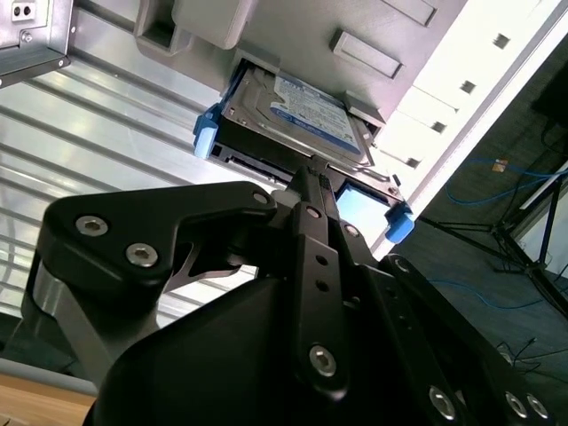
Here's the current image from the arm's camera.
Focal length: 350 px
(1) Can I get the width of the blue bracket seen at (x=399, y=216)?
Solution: ~1.8 cm
